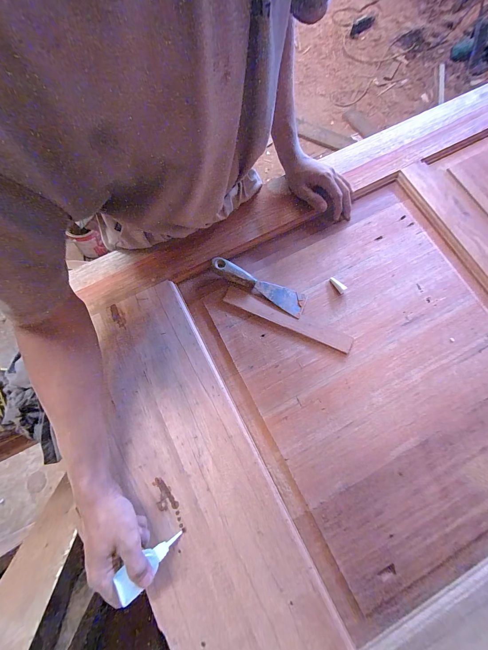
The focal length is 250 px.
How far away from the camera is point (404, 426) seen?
40.3cm

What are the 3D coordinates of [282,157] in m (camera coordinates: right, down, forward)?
(0.073, -0.320, 0.480)

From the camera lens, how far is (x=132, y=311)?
442mm

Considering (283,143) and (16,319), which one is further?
(283,143)

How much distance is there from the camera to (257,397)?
0.414 metres

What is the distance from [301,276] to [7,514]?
1.803 metres

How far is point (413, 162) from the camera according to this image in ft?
1.720

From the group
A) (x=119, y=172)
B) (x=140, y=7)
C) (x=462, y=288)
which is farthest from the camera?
(x=462, y=288)

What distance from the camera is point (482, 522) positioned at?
373 mm

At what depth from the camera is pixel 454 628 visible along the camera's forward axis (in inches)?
13.49

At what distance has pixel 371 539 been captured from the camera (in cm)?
36.7

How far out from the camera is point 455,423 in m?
0.407

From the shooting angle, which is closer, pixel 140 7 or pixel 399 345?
pixel 140 7

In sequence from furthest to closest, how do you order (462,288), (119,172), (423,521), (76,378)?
(462,288)
(423,521)
(76,378)
(119,172)

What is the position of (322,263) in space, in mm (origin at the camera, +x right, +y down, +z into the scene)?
(149, -116, 476)

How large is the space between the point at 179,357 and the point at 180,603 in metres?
0.332

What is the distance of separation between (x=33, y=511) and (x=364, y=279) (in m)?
1.744

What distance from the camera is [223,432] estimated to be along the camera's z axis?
39.2 cm

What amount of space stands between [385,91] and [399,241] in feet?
7.286

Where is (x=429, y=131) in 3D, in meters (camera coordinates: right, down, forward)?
(0.404, -0.421, 0.547)

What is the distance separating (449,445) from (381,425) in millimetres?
107

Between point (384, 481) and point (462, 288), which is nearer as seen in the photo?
point (384, 481)

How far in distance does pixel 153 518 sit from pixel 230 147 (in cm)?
50.8
